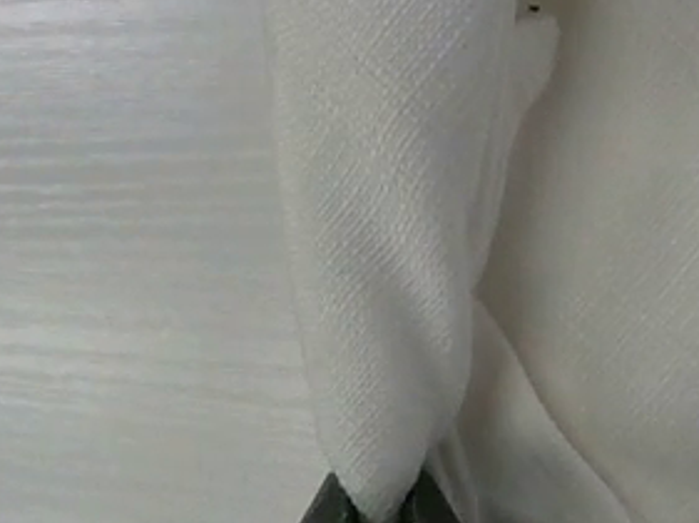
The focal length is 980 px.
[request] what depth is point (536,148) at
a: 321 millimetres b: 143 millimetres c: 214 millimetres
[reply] b
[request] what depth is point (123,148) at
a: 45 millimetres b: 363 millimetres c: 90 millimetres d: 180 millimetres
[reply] d
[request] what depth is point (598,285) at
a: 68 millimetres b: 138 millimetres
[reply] b
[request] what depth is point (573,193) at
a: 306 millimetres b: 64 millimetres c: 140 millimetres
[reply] c
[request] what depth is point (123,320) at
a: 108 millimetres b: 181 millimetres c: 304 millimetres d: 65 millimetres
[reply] b
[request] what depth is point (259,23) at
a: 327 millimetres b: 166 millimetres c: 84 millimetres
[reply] b
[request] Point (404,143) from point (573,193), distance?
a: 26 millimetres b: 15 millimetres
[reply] a
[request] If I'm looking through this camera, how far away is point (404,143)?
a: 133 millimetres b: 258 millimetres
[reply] a
